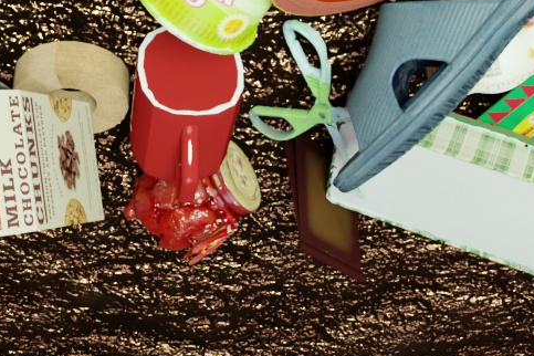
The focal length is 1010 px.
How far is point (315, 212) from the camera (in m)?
0.884
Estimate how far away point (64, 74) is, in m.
0.807
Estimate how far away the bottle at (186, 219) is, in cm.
90.6
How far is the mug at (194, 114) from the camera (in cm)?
77.8
